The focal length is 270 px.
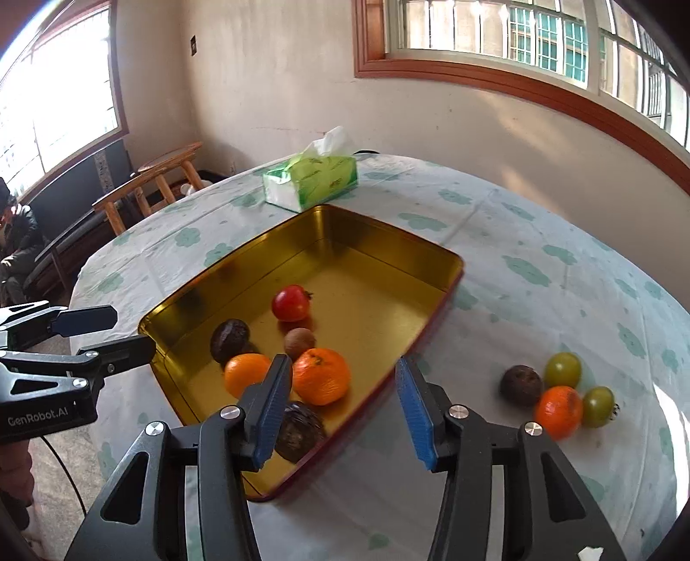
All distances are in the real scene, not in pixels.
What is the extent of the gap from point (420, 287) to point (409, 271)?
21 mm

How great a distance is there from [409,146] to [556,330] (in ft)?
2.490

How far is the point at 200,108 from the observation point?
1.719 m

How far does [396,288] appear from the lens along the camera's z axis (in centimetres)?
25.7

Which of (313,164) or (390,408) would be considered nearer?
(390,408)

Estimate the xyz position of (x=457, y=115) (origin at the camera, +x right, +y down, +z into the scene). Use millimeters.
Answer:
(327, -505, 581)

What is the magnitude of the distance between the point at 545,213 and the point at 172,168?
1078mm

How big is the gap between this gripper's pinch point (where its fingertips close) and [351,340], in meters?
0.089

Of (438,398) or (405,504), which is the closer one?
(438,398)

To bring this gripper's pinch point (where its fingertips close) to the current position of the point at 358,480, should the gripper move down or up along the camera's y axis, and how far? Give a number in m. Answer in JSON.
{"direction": "down", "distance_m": 0.083}

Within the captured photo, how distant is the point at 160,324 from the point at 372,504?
21.7 centimetres

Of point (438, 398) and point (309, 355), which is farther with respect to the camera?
point (309, 355)

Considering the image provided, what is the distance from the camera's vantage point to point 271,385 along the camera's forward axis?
9.2cm

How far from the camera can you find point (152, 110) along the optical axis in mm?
1591

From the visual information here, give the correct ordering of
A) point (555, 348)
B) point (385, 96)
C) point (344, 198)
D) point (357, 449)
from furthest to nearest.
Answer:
point (385, 96), point (344, 198), point (555, 348), point (357, 449)

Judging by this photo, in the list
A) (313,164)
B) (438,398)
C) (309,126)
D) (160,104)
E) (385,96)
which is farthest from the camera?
(160,104)

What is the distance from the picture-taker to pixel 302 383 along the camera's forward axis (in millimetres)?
162

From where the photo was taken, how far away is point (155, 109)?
63.05 inches

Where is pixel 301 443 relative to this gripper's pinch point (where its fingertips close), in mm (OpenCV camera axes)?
(-25, 52, 7)

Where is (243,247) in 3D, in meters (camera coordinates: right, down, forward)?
(-0.093, -0.044, 0.235)

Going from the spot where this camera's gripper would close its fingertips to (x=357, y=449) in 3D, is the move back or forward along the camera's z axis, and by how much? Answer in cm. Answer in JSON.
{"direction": "forward", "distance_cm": 2.5}

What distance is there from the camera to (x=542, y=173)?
494 millimetres

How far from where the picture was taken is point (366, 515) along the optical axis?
0.121m

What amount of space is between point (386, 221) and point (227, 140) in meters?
1.913

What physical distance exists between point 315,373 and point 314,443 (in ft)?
0.147

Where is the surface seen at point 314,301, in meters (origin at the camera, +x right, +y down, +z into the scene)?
(-0.027, 0.008, 0.249)

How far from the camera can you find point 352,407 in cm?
17.6
